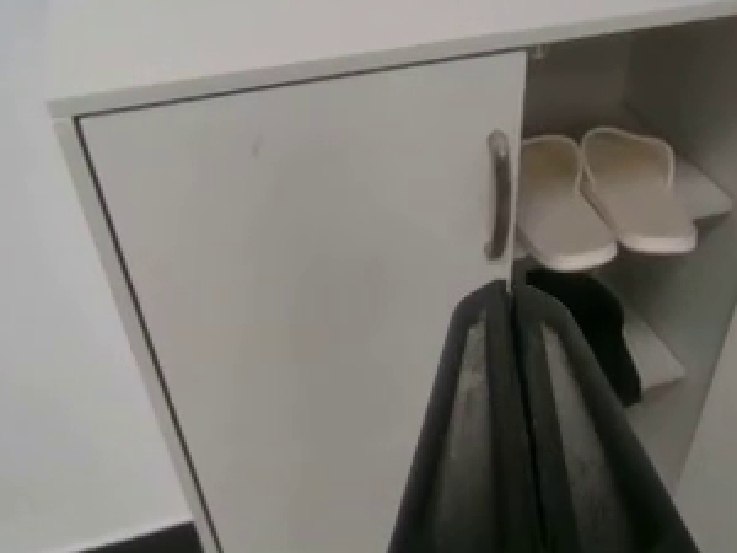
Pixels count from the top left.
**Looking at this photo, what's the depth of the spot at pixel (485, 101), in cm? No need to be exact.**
The spot at pixel (485, 101) sits about 49 centimeters away.

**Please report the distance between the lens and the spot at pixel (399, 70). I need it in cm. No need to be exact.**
About 46 centimeters from the camera.

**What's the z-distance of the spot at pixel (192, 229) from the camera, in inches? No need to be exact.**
Roughly 19 inches.

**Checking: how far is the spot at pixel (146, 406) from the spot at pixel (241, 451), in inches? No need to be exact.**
15 inches or so.

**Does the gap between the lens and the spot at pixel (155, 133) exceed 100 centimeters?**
no

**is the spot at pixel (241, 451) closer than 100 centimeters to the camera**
yes

